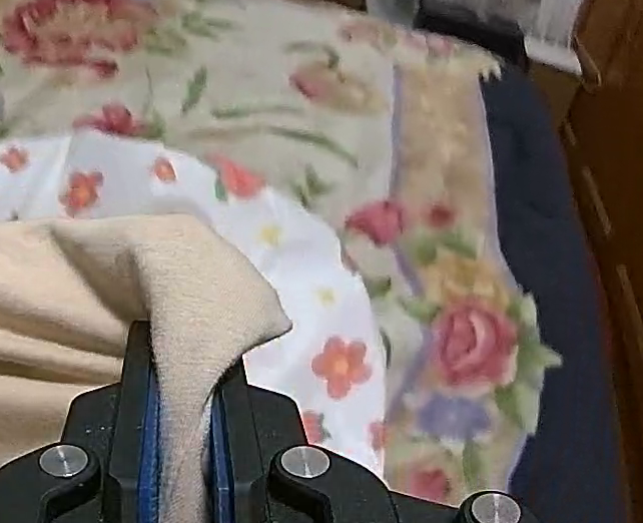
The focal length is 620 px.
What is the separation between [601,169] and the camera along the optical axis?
1.580m

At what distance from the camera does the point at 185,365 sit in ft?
0.329

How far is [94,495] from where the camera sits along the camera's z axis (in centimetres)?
7.4

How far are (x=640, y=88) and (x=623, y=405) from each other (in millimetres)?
768

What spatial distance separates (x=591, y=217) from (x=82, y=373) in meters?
1.689

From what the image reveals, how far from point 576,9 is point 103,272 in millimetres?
2014

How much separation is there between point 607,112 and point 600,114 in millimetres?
44

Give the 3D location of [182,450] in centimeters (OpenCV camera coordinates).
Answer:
(-2.1, 3.1, 9.4)

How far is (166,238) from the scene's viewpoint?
11.9 cm

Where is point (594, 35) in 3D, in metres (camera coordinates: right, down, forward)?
(0.866, -0.642, 1.666)

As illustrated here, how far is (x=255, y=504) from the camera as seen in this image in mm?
77

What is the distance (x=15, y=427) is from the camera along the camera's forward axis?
121 millimetres

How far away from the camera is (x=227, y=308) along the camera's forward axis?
0.111 m

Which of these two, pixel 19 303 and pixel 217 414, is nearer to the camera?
pixel 217 414

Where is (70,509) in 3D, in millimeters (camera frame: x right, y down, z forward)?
(-30, 33, 70)

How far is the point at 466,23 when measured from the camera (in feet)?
5.420

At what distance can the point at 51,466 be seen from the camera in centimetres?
7.2

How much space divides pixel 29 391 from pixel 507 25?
1880 millimetres

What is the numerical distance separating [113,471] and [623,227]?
1579mm
